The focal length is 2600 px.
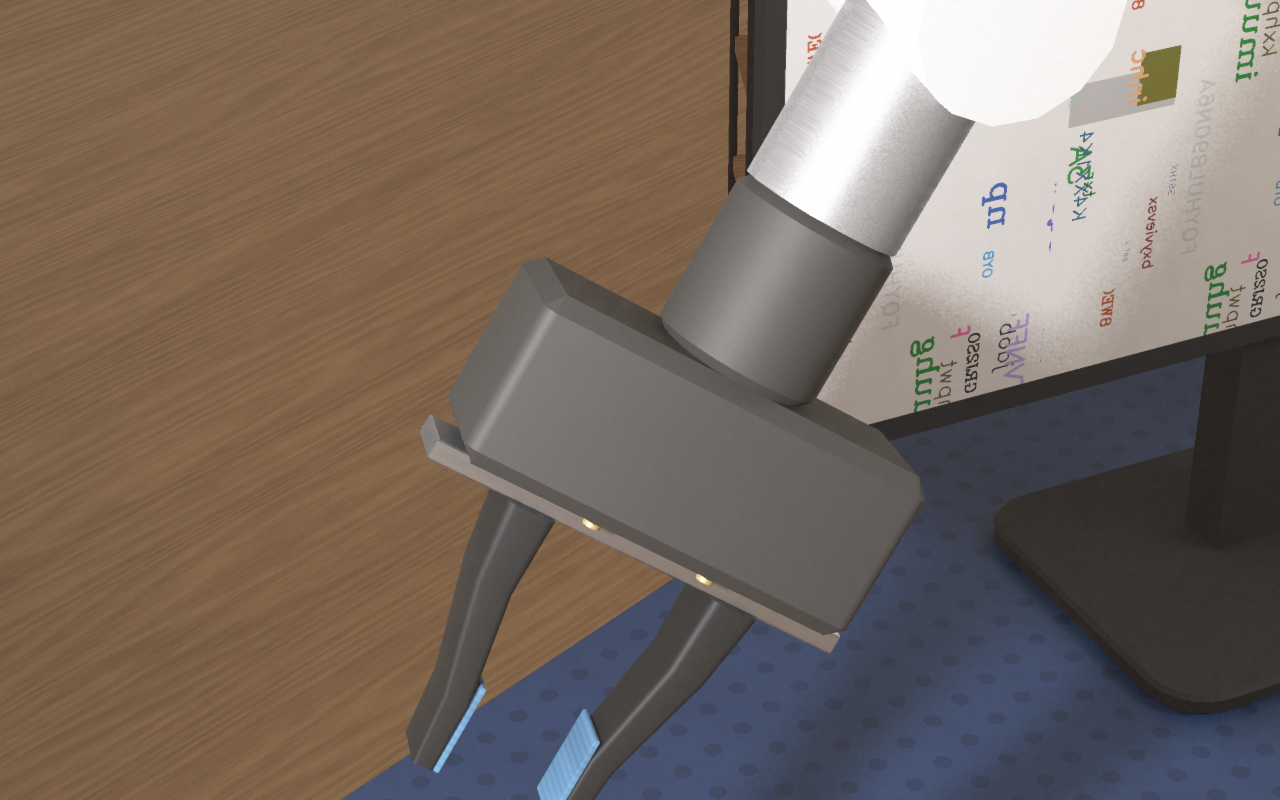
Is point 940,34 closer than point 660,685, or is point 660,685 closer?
point 940,34

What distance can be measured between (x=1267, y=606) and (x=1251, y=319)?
13.5 cm

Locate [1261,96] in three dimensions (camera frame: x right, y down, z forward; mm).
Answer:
(253, -124, 1058)

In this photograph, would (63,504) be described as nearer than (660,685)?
No

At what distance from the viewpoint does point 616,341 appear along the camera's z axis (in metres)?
0.64

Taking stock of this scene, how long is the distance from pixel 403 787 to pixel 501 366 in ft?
1.54

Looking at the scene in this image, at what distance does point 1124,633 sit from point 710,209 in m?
2.40

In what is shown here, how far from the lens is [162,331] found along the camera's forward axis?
3245 mm

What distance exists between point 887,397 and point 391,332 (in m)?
2.23

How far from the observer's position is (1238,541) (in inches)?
47.31

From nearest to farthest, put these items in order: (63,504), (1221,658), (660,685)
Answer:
(660,685) < (1221,658) < (63,504)

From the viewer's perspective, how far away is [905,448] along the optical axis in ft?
4.24

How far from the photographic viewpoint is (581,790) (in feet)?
2.25

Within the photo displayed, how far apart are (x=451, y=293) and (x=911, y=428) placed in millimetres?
2288

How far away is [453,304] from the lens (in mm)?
3297

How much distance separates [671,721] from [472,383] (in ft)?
1.56

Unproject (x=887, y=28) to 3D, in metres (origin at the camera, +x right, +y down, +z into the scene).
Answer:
(0.060, -0.091, 0.633)

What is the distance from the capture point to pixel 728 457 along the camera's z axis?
65.2 cm

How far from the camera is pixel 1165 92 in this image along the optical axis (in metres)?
1.03

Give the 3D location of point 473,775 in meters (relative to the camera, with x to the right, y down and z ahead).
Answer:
(-0.069, 0.157, 1.082)

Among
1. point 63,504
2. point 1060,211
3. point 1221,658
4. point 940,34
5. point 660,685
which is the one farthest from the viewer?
point 63,504

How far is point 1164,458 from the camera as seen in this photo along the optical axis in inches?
49.77

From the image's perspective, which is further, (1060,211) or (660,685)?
(1060,211)
